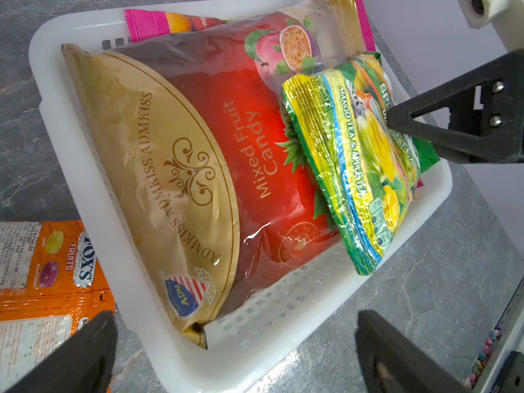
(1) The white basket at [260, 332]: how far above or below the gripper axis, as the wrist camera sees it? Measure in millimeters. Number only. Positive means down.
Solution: 74
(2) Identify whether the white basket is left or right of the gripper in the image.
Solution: right
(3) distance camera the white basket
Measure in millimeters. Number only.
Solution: 170
